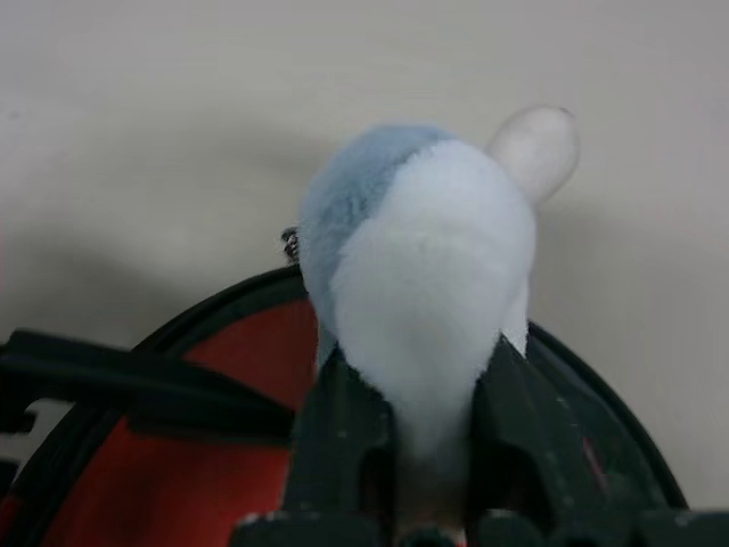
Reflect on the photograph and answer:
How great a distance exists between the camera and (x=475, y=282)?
64 millimetres

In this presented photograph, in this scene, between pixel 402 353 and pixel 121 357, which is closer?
pixel 402 353

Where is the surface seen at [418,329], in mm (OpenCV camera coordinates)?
(8, 8, 61)

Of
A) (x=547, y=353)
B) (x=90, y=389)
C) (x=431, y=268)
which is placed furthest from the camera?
(x=547, y=353)

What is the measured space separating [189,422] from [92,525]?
4.9cm

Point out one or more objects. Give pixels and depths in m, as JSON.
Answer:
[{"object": "grey-white plush toy", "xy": [428, 285], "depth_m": 0.061}]

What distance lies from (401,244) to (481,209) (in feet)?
0.049

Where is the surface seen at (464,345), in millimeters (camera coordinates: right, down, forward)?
(15, 10, 62)

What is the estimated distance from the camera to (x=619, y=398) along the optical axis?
0.129 metres

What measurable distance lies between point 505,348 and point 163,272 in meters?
0.142

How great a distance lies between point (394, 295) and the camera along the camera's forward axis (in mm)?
61

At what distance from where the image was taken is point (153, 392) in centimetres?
9.8

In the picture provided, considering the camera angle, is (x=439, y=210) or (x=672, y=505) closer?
(x=439, y=210)

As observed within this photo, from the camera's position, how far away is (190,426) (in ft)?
0.339

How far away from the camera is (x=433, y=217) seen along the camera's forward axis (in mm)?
64

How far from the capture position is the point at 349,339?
6.4 cm

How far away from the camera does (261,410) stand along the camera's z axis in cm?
10.5
